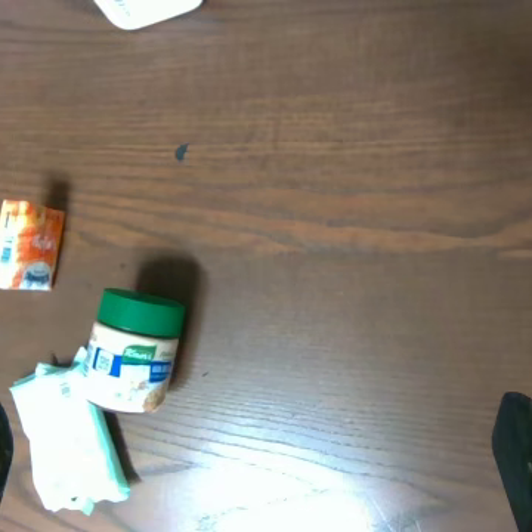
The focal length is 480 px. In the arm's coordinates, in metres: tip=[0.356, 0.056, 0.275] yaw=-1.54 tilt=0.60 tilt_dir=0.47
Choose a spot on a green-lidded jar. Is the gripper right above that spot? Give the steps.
Green-lidded jar: pixel (138, 325)
Going straight down, the gripper lands at: (348, 349)
Error right in the picture: about -0.145 m
Error up in the picture: about 0.016 m
Picture right, in the arm's axes = (cos(yaw), sin(yaw)) = (cos(-1.54), sin(-1.54)) = (0.031, -1.000)
Picture up, in the arm's axes = (-sin(yaw), cos(yaw)) = (1.000, 0.031)
Move = error right * picture right + error up * picture up = -0.145 * (0.031, -1.000) + 0.016 * (1.000, 0.031) = (0.012, 0.145) m
Target = tip + move = (0.356, 0.056) + (0.012, 0.145) = (0.368, 0.201) m
Length of the move = sqrt(0.012^2 + 0.145^2) = 0.145 m
Lined up (within 0.02 m)? 0.145 >= 0.02, so no
